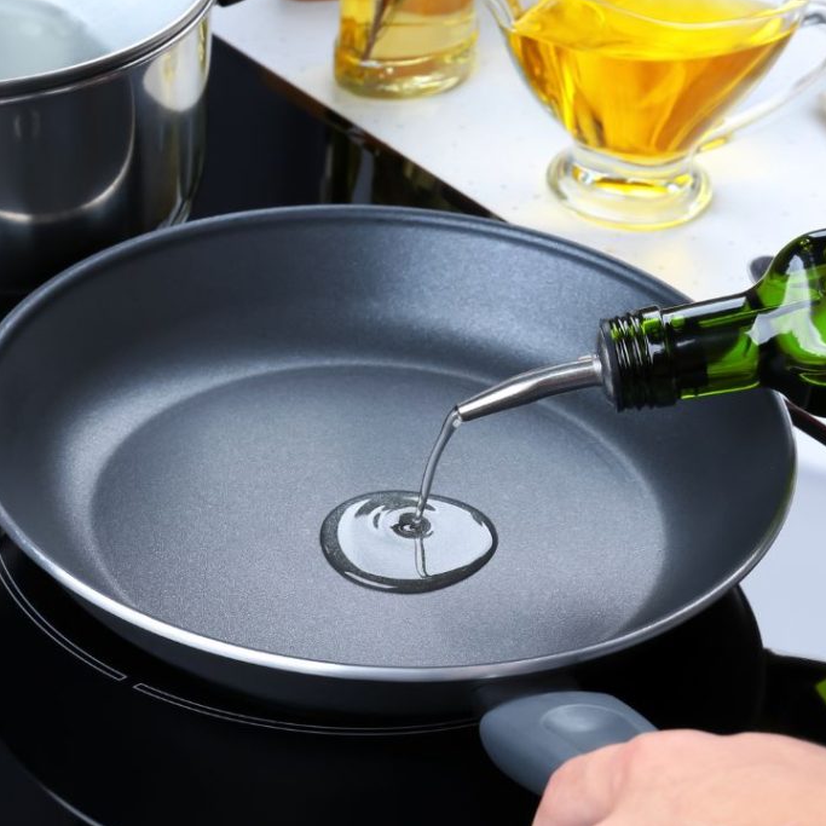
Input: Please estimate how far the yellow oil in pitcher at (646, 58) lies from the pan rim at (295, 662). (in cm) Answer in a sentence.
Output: As the crow flies, the yellow oil in pitcher at (646, 58) to the pan rim at (295, 662) is 37.2 cm.
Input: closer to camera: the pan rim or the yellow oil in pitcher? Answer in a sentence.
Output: Between the pan rim and the yellow oil in pitcher, the one more in the foreground is the pan rim.
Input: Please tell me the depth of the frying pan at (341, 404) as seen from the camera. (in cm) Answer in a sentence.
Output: The estimated depth of the frying pan at (341, 404) from the camera is 93.1 cm.
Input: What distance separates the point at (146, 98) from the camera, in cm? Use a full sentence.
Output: The camera's distance to the point at (146, 98) comes out to 89.7 cm.
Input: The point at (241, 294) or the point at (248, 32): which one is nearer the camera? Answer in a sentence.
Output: Looking at the point at (241, 294) and the point at (248, 32), what sits nearer the lens is the point at (241, 294).
